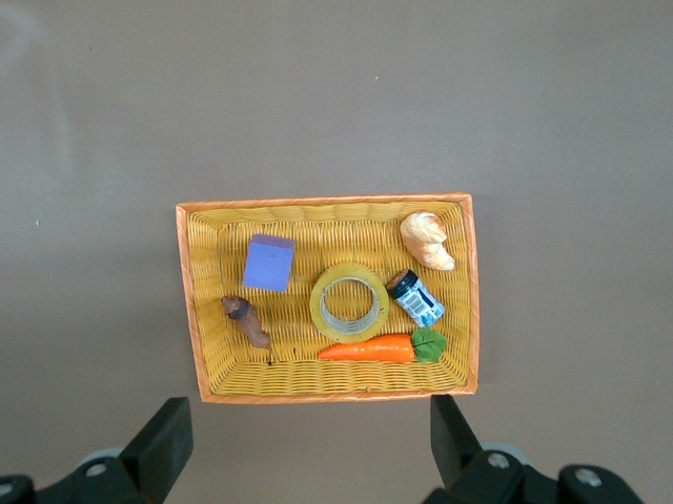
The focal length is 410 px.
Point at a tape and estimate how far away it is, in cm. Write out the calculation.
Pixel: (344, 331)
Endpoints: (309, 302), (388, 302)
Size in the image = 388 − 309 = 79 px
Physical size ≈ 11.0 cm
Depth = focal length × physical size / size in the image = 410 × 11.0 / 79 = 57.1 cm
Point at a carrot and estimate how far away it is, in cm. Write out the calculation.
Pixel: (391, 347)
Endpoints: (327, 348), (412, 348)
Size in the image = 412 − 327 = 85 px
Physical size ≈ 12.7 cm
Depth = focal length × physical size / size in the image = 410 × 12.7 / 85 = 61.3 cm
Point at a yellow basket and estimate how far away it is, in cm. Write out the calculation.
Pixel: (332, 231)
Endpoints: (186, 304), (477, 294)
Size in the image = √((477 − 186)² + (304 − 294)²) = 291 px
Physical size ≈ 39.4 cm
Depth = focal length × physical size / size in the image = 410 × 39.4 / 291 = 55.5 cm
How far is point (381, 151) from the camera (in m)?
0.593
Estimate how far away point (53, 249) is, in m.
0.614
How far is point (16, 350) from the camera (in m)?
0.633
